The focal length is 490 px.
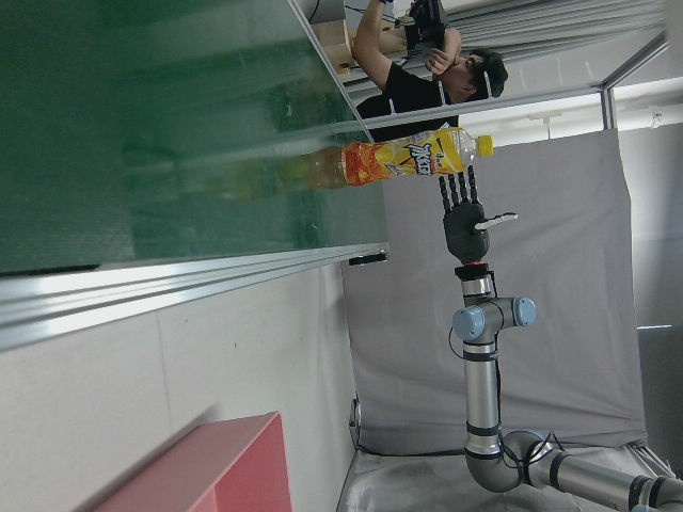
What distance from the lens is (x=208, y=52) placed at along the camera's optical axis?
28.3 cm

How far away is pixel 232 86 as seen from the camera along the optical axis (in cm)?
31.5

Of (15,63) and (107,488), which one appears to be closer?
(15,63)

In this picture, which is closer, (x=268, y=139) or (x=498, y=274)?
(x=268, y=139)

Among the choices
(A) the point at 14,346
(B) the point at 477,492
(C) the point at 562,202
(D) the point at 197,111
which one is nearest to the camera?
(A) the point at 14,346

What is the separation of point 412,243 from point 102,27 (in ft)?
4.950

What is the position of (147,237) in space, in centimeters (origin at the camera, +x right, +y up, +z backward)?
(-8.0, 0.7, -20.1)

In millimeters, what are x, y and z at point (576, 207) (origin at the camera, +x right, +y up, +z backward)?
(745, 154, -1568)

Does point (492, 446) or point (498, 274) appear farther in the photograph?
point (498, 274)

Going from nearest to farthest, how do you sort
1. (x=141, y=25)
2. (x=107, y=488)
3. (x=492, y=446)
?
(x=141, y=25), (x=107, y=488), (x=492, y=446)

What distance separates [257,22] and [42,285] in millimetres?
309

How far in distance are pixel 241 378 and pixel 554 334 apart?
3.891ft

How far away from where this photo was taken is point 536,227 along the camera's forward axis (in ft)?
5.232

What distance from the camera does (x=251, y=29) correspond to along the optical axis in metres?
0.369

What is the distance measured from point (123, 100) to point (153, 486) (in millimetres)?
397

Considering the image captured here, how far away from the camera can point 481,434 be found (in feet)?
3.906

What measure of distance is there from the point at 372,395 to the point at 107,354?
4.480 feet

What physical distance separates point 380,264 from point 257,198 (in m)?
1.358

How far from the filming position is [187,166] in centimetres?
24.2

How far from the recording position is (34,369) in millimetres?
384

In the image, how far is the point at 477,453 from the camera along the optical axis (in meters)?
1.193

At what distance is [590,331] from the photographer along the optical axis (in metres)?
1.585

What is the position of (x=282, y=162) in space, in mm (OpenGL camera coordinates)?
(-51, 78, -414)
